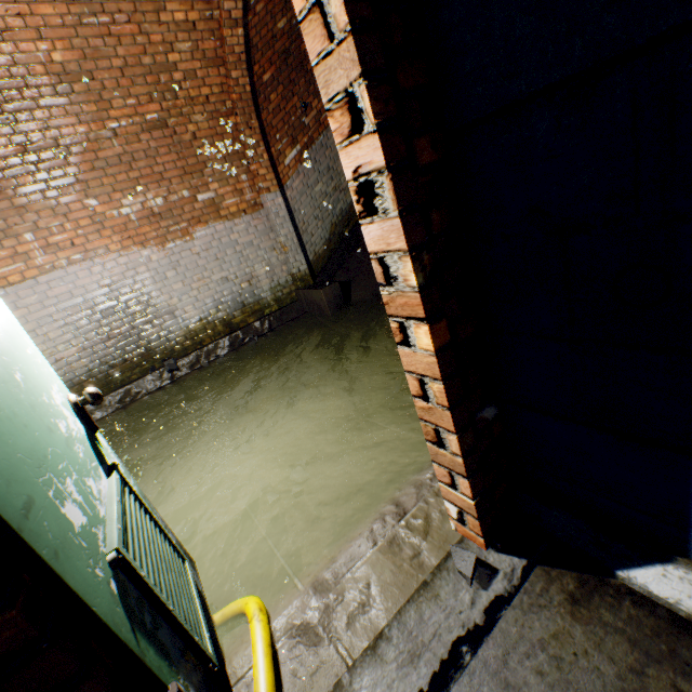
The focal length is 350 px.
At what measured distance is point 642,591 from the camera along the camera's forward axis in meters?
1.19

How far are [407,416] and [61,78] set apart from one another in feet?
16.4

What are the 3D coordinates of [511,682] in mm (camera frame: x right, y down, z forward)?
(530, 1075, 1104)

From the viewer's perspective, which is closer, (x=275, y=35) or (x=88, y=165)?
(x=88, y=165)

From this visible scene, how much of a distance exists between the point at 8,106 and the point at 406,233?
4934 mm

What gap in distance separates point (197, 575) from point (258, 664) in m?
0.69

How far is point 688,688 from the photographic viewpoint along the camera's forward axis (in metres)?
0.98

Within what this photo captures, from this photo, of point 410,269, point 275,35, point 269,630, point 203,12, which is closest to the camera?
point 410,269

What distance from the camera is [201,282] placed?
206 inches

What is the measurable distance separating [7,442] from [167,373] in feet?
15.1

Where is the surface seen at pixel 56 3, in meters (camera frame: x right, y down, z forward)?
(-2.73, -3.23, 3.27)

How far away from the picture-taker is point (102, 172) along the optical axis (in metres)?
4.29

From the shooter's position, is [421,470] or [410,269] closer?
[410,269]

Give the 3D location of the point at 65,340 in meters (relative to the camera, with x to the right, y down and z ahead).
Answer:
(-3.57, -0.08, 4.41)

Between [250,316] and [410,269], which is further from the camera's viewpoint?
[250,316]

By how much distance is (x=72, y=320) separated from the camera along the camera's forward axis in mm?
4418

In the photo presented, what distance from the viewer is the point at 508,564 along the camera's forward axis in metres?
1.39

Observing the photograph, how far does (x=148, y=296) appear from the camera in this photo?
191 inches

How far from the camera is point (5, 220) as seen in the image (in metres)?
3.90

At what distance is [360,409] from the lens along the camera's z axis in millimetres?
3658

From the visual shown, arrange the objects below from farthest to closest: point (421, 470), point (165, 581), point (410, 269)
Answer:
1. point (421, 470)
2. point (165, 581)
3. point (410, 269)

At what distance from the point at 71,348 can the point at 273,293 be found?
2.85 meters

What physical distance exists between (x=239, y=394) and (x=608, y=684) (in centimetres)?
429
